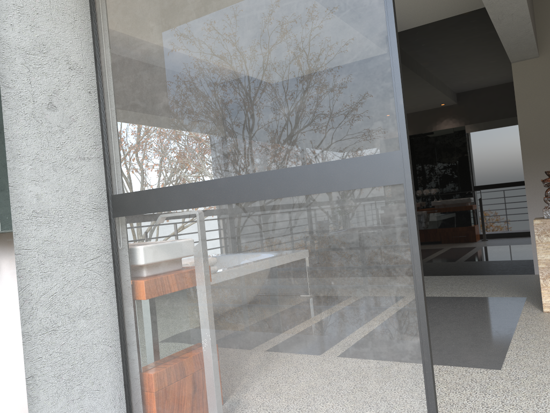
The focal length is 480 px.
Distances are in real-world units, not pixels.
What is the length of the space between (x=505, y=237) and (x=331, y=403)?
350 cm

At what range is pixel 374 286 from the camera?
1569mm

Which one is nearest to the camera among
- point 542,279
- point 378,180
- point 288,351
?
point 378,180

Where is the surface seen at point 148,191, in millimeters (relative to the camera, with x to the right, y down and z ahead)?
(-495, -39, 1865)

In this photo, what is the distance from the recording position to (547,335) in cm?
302

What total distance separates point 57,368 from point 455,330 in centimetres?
261

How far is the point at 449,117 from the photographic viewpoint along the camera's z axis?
18.3 ft

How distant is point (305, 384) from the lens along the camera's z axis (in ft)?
7.96

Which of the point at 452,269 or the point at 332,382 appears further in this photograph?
the point at 452,269

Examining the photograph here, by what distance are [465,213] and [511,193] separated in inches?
21.0

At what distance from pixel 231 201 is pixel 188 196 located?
20 centimetres

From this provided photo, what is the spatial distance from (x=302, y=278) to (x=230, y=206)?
1459 millimetres

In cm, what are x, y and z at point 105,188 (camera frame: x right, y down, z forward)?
(-71, -6, 198)

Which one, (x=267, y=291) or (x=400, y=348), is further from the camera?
(x=400, y=348)

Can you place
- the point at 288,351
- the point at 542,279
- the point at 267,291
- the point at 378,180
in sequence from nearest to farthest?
the point at 267,291 → the point at 378,180 → the point at 288,351 → the point at 542,279

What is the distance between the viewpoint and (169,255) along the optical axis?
9.14 ft

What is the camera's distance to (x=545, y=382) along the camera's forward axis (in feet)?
7.56

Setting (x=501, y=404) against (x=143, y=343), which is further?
(x=143, y=343)

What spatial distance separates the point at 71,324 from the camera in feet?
5.88

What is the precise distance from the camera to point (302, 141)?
102 inches

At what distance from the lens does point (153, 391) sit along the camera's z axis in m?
2.42

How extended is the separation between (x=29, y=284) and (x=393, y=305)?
1499 mm

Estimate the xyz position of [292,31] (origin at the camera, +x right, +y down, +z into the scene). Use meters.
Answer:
(0.15, -1.37, 3.85)
